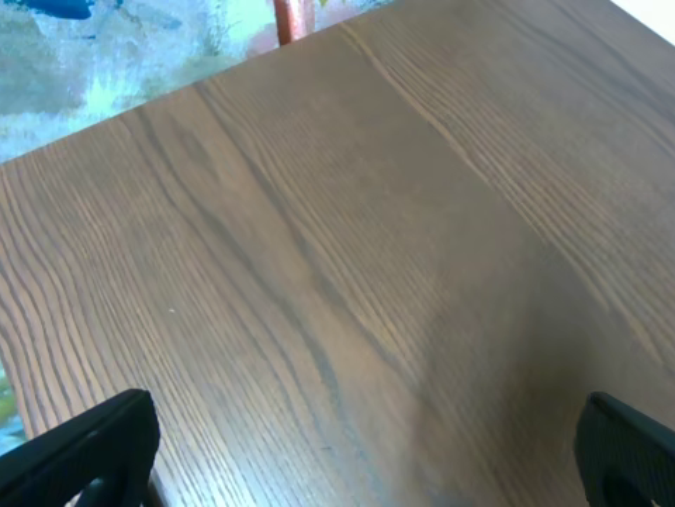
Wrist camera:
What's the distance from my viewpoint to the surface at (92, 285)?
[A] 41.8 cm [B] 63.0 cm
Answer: A
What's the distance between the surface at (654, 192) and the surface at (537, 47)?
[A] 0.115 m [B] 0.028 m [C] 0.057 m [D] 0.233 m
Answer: D
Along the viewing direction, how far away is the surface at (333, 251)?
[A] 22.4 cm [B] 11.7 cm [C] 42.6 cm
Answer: C
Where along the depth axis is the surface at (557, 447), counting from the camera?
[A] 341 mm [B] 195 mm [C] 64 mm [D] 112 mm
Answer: A
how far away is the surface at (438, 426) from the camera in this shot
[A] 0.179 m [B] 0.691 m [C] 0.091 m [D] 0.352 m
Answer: D
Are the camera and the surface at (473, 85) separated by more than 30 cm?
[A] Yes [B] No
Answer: A
